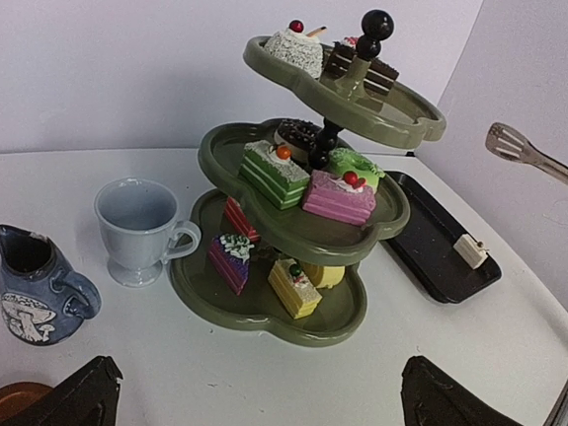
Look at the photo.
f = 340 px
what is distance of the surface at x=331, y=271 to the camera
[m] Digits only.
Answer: 0.406
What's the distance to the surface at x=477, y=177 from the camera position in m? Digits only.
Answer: 0.840
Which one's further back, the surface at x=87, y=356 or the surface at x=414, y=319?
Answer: surface at x=414, y=319
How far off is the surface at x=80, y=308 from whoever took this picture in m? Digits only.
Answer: 0.251
